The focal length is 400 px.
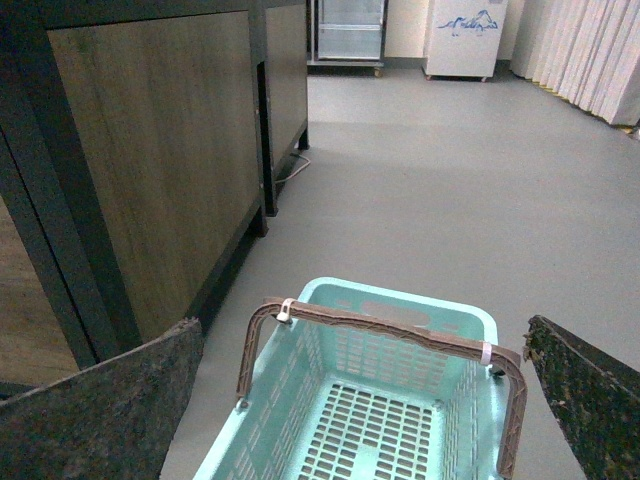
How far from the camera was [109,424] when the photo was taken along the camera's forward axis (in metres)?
0.069

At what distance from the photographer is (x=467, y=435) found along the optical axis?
492mm

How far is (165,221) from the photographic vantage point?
601 millimetres

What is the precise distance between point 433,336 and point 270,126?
882mm

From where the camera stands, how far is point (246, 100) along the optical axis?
0.974m

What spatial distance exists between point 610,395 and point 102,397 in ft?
0.301

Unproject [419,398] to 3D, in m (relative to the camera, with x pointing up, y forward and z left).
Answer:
(-0.258, 0.670, -0.168)

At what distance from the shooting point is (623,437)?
2.76 inches

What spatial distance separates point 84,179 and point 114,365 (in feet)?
1.399

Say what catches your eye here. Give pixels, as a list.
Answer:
- basket [470, 331]

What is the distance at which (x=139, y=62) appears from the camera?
50.9 centimetres

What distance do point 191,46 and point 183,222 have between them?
0.953 ft

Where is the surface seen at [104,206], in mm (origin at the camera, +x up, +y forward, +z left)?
(46, 463, 251)

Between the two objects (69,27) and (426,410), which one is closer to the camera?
(69,27)

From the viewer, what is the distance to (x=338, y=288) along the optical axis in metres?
0.615

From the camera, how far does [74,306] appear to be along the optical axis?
495 millimetres

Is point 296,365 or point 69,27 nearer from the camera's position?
point 69,27

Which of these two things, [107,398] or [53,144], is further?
[53,144]
